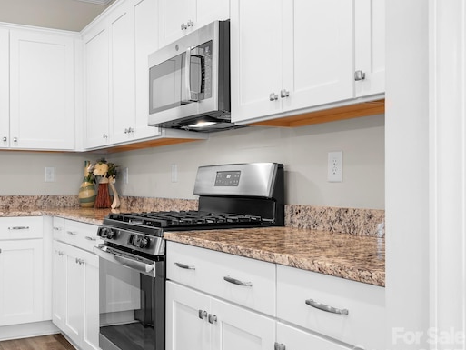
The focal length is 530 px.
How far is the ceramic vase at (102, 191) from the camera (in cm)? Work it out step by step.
Endpoints: (103, 177), (103, 209)
True size ≈ 25.3 cm
Size in the image = 209 − 177 = 32 px
Distance = focal length × true size / size in the image = 530 × 25.3 / 32 = 419.0 cm
